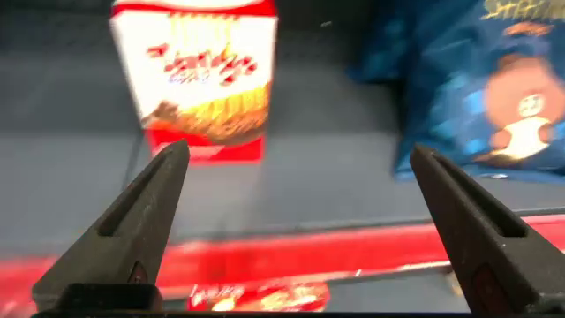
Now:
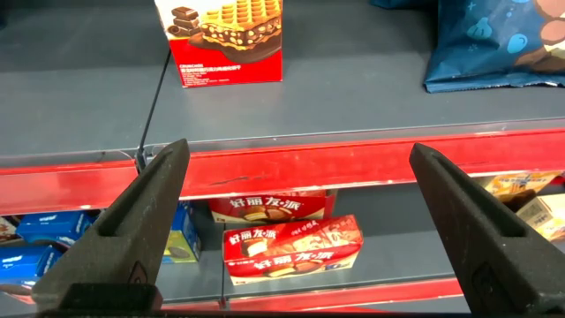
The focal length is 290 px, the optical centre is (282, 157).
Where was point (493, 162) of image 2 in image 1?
hidden
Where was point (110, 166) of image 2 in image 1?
hidden
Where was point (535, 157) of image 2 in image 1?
hidden
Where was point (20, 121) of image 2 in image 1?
out of view
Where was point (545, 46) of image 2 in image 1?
[493, 151]
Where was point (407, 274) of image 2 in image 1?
out of view
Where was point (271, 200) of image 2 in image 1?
hidden
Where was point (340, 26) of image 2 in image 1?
[315, 98]
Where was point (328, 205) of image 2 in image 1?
hidden
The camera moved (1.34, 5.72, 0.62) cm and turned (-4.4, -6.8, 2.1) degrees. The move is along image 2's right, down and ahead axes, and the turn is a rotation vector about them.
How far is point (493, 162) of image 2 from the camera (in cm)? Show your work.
In image 1: hidden, so can't triangulate
Depth ≈ 24.2 cm
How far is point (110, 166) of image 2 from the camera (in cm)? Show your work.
In image 1: hidden, so can't triangulate
Depth ≈ 21.9 cm
